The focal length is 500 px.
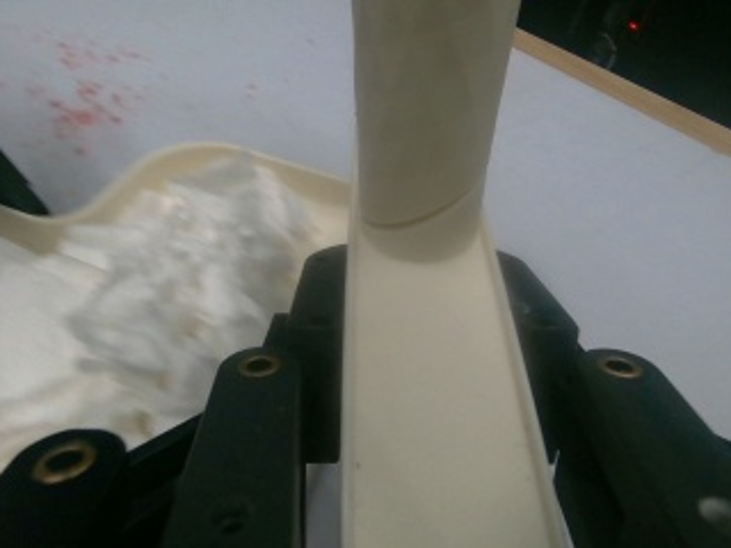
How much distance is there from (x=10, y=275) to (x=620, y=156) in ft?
1.023

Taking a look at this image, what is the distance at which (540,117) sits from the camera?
32.3 centimetres

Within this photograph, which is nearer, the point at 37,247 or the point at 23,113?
the point at 37,247

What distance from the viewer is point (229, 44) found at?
1.124 feet

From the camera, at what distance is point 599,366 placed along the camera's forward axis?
0.071m

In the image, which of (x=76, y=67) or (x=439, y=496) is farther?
(x=76, y=67)

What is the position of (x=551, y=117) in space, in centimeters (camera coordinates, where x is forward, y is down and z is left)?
(32.6, -10.3, -12.3)

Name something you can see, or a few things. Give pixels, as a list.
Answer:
- stick (428, 101)

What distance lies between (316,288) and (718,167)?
0.322m

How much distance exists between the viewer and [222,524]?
0.159 ft

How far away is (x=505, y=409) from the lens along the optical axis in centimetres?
7.2

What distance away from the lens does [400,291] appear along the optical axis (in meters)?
0.089

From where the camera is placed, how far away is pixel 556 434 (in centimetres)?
7.5

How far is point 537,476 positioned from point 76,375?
11.5 centimetres

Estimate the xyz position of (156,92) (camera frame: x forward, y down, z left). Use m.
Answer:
(0.286, -0.105, 0.121)

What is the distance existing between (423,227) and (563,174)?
8.41 inches

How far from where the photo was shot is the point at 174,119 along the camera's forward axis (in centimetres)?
26.9

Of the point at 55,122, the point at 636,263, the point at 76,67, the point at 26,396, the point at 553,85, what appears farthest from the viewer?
the point at 553,85
